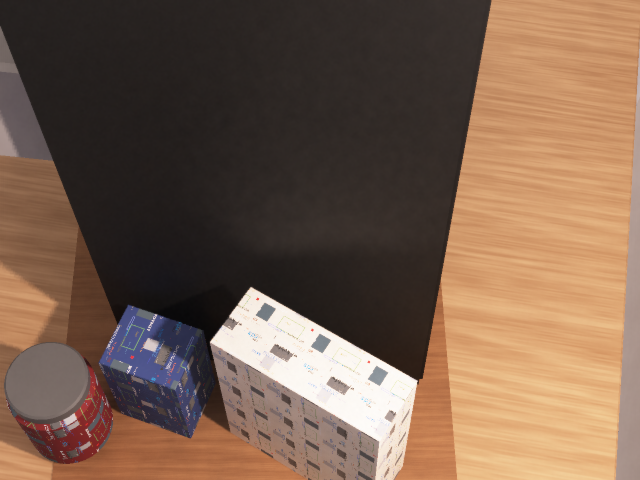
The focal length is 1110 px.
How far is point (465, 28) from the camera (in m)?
0.635
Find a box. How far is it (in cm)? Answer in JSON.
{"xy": [310, 394], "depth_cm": 86.5}
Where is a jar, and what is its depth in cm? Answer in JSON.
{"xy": [58, 402], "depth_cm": 96.5}
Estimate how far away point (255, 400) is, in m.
0.944
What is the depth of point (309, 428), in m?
0.920
